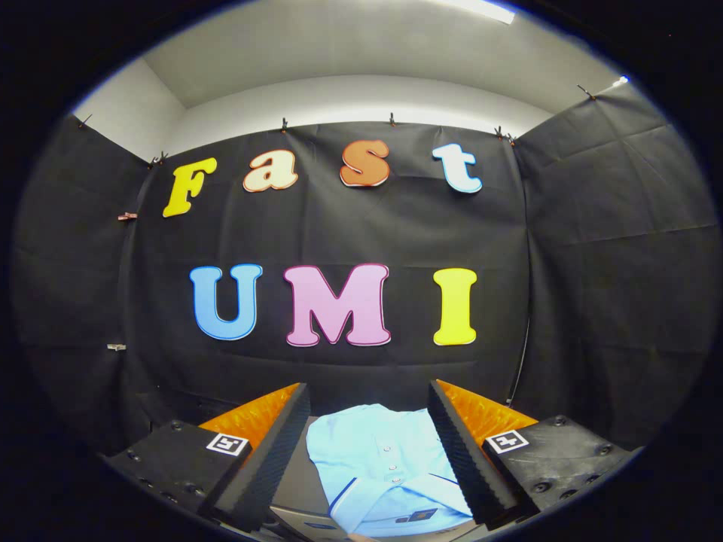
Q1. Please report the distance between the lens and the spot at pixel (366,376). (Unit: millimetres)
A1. Roughly 769 millimetres.

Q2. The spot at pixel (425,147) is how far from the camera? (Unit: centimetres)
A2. It's about 97.4 centimetres away.

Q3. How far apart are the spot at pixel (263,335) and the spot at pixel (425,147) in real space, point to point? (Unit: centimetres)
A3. 112.9 centimetres

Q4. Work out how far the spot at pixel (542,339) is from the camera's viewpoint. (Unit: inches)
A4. I'd say 28.6 inches.

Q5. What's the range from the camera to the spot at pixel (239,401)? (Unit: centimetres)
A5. 74.6 centimetres, roughly.

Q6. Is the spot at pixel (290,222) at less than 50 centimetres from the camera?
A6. No.

